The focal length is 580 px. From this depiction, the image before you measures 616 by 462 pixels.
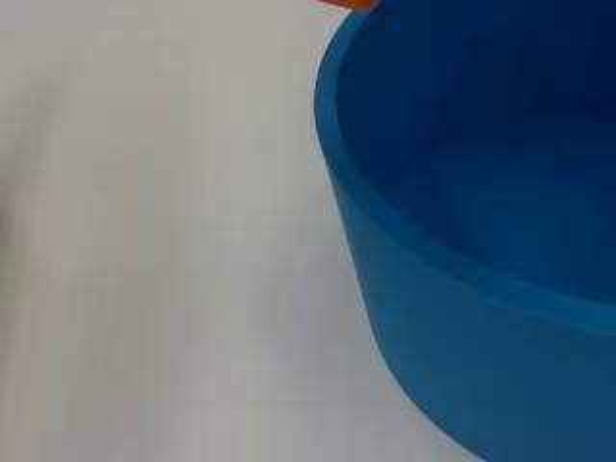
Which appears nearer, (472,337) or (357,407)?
(472,337)

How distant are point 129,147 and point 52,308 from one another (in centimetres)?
10.7

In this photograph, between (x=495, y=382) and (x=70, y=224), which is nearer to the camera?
(x=495, y=382)

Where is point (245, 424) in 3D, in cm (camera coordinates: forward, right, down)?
(22.2, -2.5, 7.3)

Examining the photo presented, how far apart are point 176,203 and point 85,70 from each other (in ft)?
0.514

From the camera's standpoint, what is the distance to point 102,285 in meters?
0.279

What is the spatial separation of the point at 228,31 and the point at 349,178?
287 mm

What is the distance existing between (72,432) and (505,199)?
0.670ft

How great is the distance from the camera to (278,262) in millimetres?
267

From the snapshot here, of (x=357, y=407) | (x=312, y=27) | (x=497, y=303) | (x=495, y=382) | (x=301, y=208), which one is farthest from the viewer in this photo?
(x=312, y=27)

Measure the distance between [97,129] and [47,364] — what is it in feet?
0.509

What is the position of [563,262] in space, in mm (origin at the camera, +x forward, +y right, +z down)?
(233, 100, 13)

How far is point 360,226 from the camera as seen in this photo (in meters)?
0.144

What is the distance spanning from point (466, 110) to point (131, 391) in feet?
0.608

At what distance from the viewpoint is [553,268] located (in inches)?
9.16

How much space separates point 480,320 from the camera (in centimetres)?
12.8

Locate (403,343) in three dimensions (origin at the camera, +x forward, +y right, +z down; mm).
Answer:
(176, 28, 34)

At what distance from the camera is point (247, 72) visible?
36.2 centimetres

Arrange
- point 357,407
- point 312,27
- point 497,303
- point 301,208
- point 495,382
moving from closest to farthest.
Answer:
point 497,303 → point 495,382 → point 357,407 → point 301,208 → point 312,27

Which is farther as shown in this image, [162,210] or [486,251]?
[162,210]

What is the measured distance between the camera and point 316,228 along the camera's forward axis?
27.5cm

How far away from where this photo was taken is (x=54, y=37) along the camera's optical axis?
43.4 centimetres

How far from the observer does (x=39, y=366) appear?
0.258m
